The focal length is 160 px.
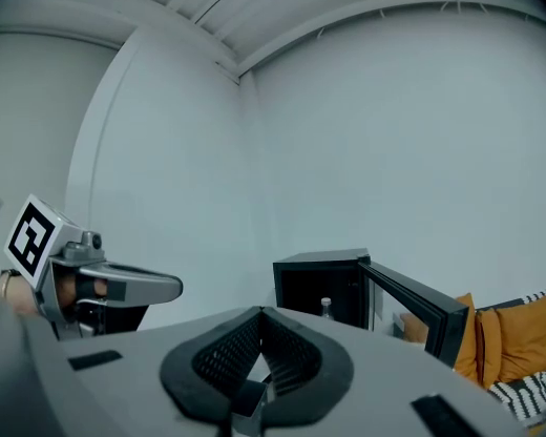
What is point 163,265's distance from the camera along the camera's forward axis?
567mm

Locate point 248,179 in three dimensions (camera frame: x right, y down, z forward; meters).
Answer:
(-0.181, -0.293, 1.157)

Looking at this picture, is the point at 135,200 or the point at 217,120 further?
the point at 217,120

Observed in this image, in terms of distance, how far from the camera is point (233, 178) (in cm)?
103.1

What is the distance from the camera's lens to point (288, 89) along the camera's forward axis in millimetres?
1088

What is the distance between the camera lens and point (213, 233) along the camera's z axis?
0.82m

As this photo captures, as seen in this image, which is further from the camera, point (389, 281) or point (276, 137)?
point (276, 137)

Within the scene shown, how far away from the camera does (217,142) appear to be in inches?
38.14

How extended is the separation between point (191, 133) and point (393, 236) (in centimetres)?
123.5

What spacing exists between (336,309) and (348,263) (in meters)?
0.24

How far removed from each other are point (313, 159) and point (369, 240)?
1.911ft

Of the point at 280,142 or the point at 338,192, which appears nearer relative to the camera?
the point at 338,192

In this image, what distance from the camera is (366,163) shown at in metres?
0.80

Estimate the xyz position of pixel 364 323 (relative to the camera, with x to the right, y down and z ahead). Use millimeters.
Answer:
(310, 338, 421)

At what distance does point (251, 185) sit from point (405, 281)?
106.5 centimetres

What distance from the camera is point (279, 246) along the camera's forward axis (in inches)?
40.71

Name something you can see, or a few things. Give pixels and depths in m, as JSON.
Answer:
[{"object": "bottle", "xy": [326, 308], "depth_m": 0.593}]

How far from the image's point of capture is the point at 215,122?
0.98 metres
